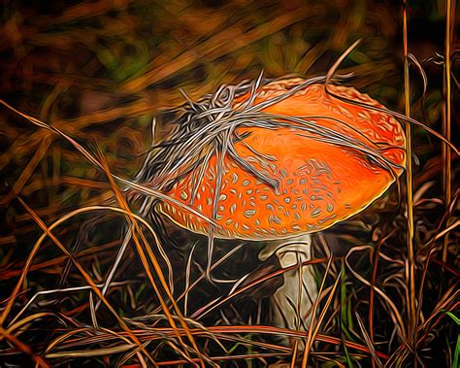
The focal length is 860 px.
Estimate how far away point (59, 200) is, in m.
0.420
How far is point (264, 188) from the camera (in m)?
0.407
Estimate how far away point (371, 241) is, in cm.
42.9
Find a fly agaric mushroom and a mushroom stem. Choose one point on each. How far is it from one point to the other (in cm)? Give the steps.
Fly agaric mushroom: pixel (276, 162), depth: about 41.2 cm
Mushroom stem: pixel (293, 283), depth: about 42.6 cm
Difference in the image plane: about 6.0 cm
Depth difference = 42.6 - 41.2 = 1.4 cm
Distance = sqrt(difference in the image plane^2 + depth difference^2) = sqrt(6.0^2 + 1.4^2) = 6.2 cm
